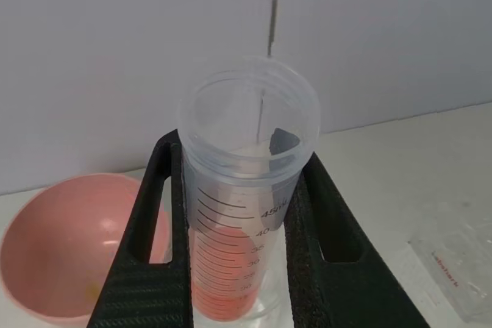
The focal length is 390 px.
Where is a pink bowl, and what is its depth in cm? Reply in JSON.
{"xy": [66, 228], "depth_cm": 40.8}
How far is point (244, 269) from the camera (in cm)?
12.6
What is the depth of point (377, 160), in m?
0.50
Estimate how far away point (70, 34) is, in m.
0.36
